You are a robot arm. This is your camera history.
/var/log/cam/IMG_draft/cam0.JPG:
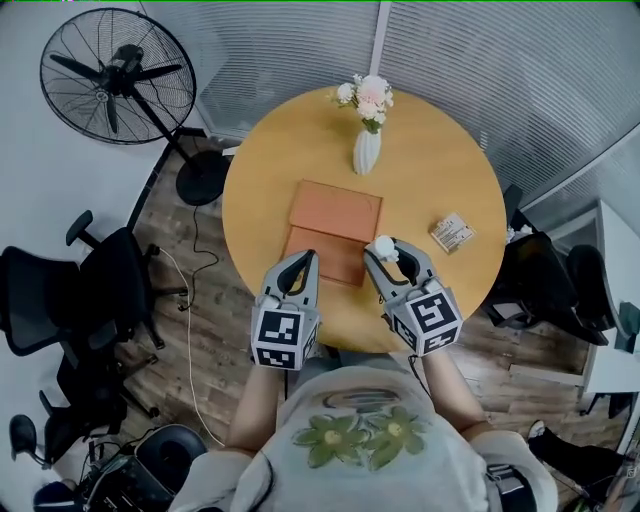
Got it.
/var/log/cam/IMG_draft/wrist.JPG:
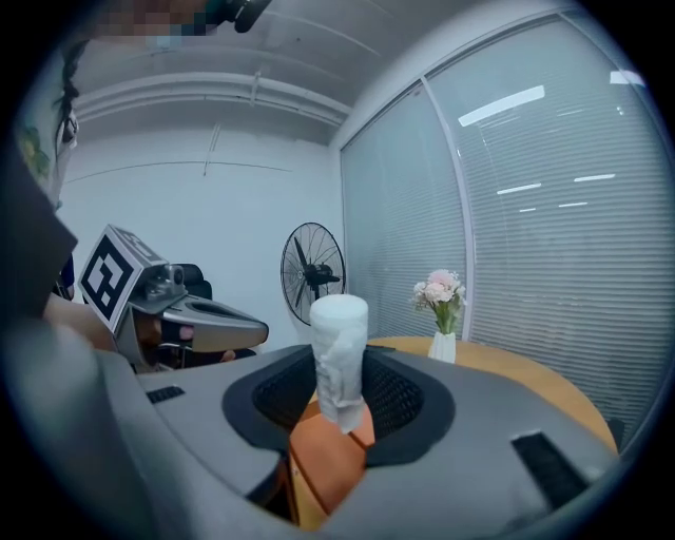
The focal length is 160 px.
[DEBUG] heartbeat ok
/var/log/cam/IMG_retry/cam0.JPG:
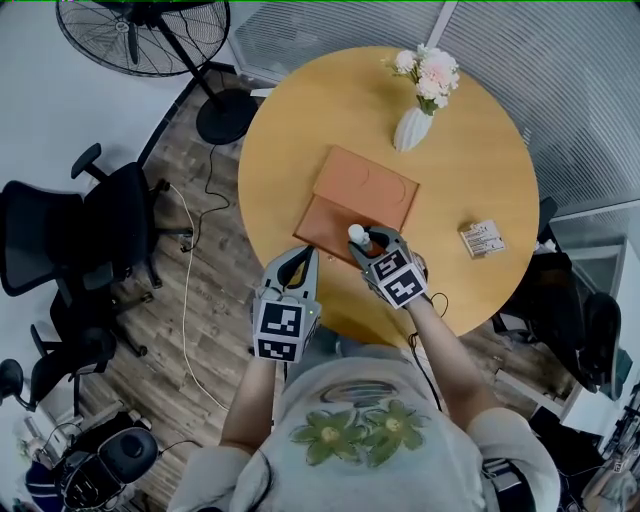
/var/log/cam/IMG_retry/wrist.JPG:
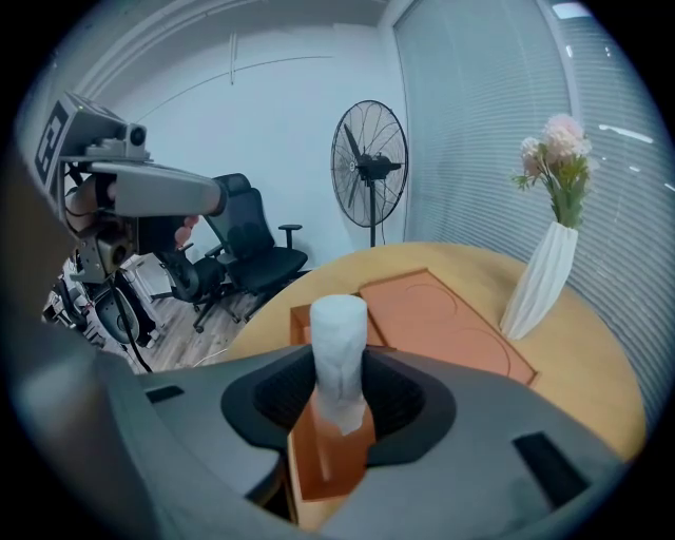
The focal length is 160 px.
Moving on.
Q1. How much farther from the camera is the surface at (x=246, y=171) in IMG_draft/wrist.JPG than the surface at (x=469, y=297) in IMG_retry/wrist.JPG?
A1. 1.06 m

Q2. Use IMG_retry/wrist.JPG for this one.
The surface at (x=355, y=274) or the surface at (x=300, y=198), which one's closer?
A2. the surface at (x=355, y=274)

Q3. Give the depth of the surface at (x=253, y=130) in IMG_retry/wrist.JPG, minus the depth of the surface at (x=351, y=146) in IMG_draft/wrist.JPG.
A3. -0.38 m

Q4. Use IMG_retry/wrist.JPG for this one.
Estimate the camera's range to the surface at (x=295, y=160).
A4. approx. 1.20 m

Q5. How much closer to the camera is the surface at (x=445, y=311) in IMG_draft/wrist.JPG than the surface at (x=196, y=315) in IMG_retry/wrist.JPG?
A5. 1.03 m

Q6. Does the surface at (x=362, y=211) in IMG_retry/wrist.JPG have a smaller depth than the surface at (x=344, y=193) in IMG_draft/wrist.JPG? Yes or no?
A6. yes

